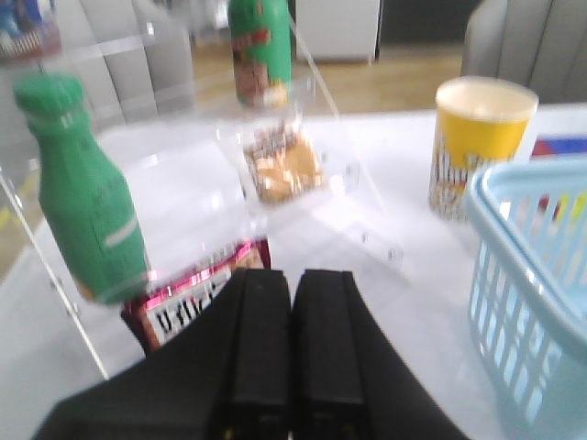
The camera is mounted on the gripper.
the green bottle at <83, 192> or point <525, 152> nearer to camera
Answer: The green bottle at <83, 192>.
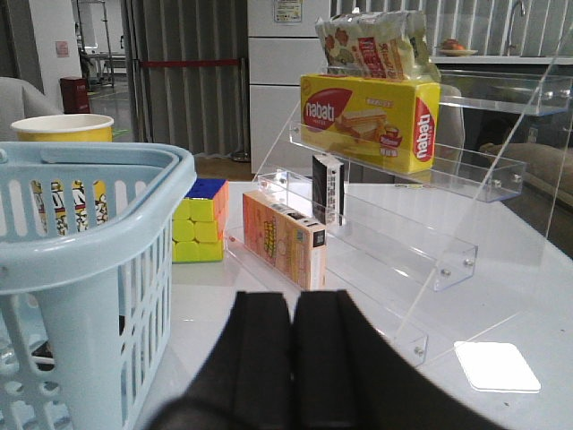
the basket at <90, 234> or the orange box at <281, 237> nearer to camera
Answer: The basket.
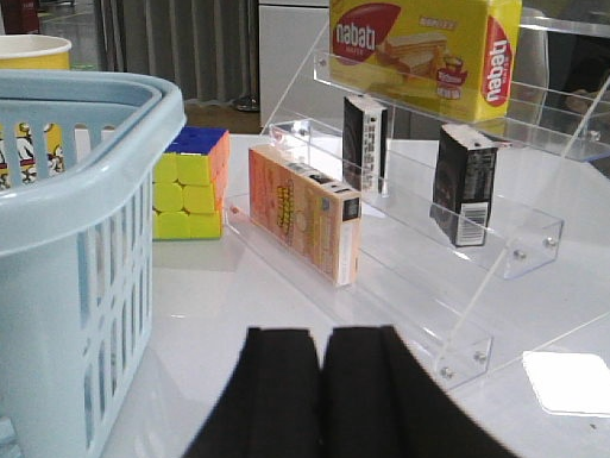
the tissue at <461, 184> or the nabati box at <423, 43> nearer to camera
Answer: The tissue.
